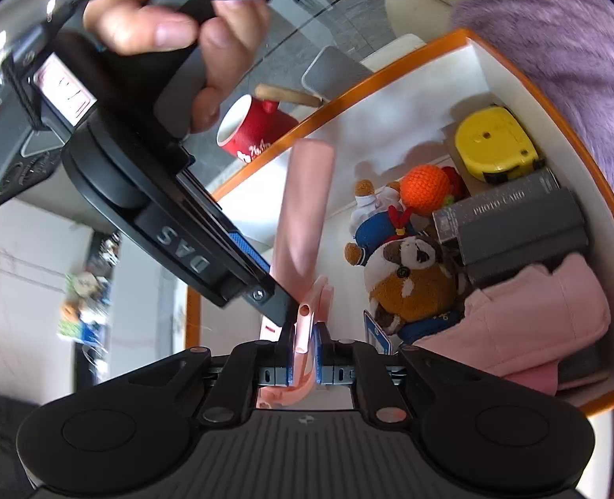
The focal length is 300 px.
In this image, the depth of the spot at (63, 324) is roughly 119.7 cm.
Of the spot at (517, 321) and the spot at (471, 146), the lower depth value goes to the spot at (517, 321).
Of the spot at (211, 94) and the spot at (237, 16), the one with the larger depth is the spot at (211, 94).
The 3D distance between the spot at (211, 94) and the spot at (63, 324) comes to 176.4 cm.
